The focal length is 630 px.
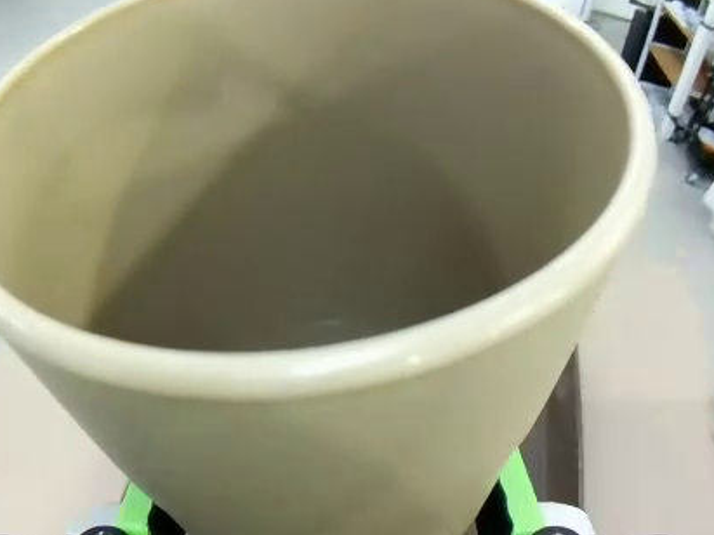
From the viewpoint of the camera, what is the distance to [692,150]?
243.3 centimetres

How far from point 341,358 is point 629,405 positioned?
1.556 ft

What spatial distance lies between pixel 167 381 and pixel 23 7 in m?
3.652

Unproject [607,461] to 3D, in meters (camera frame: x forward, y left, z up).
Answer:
(0.423, -0.184, -0.141)

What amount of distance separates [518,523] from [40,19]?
340.2 centimetres

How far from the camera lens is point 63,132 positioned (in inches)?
3.58

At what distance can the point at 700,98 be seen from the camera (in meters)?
2.314

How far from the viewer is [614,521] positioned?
38.8 cm

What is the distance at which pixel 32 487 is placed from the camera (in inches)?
14.29

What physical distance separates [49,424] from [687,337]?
532 mm

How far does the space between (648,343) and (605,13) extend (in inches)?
142.62

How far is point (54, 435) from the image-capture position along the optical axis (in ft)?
1.288

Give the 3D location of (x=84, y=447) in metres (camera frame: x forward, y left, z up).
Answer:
(0.388, 0.184, -0.122)

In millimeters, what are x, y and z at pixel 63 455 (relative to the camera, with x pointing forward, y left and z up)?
(382, 198, -128)

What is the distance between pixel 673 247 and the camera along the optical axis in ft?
6.472

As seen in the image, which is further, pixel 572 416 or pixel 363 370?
pixel 572 416

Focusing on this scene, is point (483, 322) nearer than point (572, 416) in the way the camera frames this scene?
Yes

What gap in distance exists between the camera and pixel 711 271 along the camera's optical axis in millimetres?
1911

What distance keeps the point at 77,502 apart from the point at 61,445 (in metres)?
0.046

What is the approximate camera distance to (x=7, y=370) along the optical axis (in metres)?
0.422
